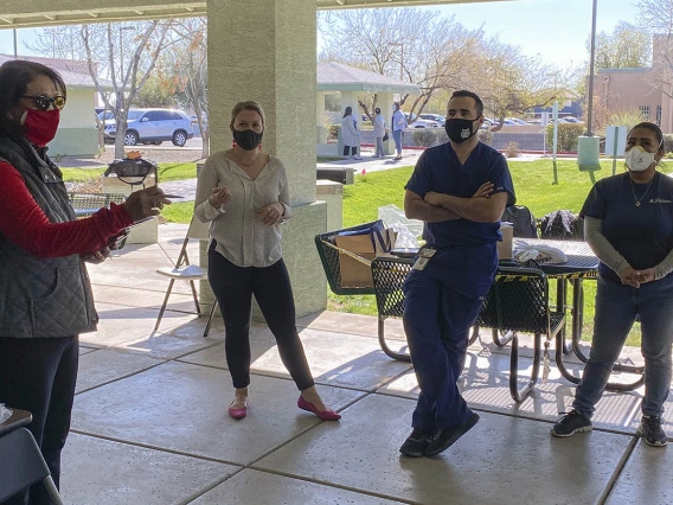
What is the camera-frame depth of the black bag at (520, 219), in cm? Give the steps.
Opposite edges: (502, 220), (535, 220)
Actual size across the view: about 28.0 cm
Size in the image = 535 - 502 = 33 px
Focal length: about 870 px
Distance from the camera = focal length * actual size / size in the image = 870 * 28.0 / 33 = 738.2 cm
